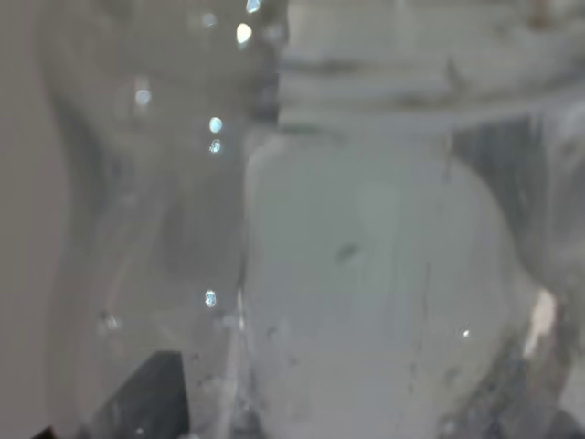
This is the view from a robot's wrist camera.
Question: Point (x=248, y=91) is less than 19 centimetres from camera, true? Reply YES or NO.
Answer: NO.

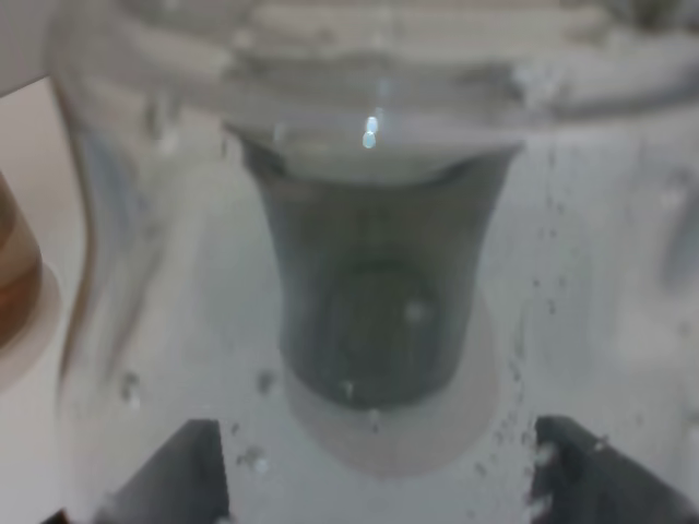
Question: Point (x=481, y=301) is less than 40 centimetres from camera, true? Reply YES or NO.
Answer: YES.

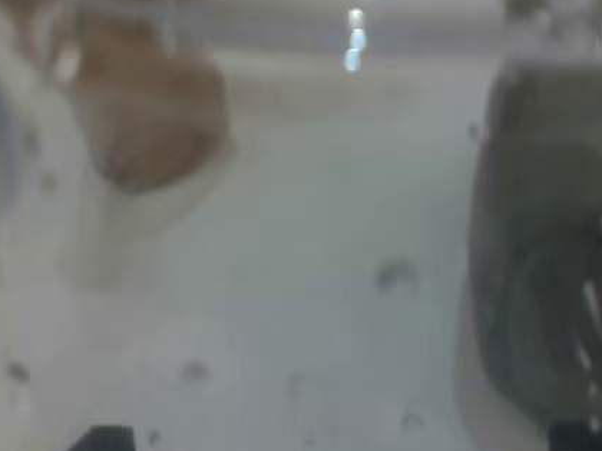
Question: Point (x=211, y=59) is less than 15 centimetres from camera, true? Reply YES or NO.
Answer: NO.

